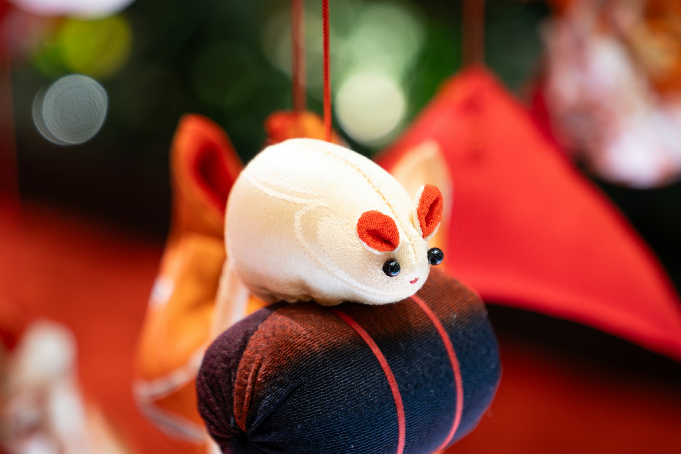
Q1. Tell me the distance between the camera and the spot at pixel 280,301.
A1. I'd say 21.6 cm.

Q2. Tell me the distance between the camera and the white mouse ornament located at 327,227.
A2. I'd say 19.9 cm.

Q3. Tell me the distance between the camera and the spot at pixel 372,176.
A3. I'd say 20.3 cm.

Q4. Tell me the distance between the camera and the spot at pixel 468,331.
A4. I'd say 21.5 cm.

